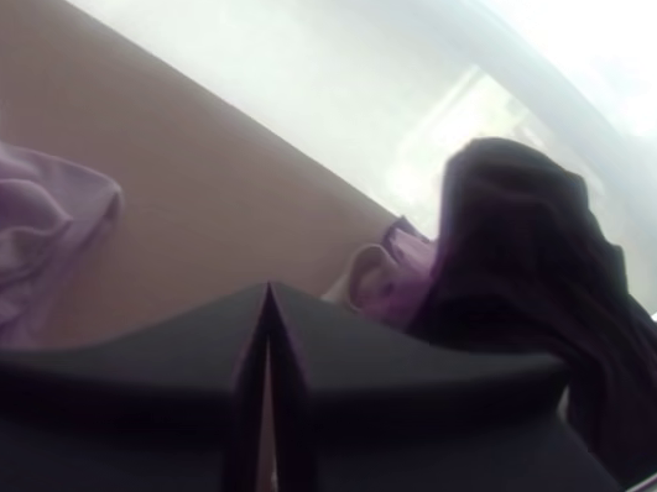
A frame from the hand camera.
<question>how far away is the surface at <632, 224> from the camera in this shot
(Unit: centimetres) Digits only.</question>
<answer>50.9</answer>
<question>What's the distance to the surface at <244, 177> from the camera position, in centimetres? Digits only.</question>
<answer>37.5</answer>
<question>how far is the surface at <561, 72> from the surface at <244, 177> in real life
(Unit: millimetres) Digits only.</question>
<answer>377</answer>
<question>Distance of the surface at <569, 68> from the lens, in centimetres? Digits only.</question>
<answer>40.5</answer>
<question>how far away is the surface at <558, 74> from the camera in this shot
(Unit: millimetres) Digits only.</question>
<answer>415</answer>
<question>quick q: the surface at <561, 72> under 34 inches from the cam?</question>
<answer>yes</answer>
